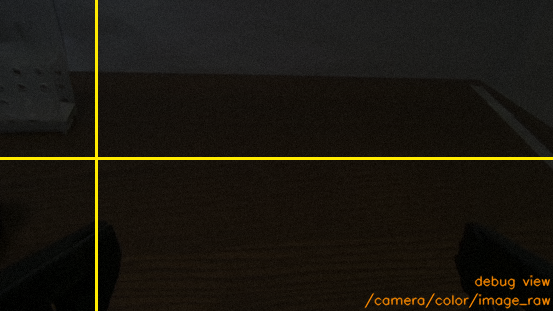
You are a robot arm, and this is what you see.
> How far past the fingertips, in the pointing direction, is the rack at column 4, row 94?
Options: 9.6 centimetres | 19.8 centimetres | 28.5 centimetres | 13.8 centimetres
28.5 centimetres
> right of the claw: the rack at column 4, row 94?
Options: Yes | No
No
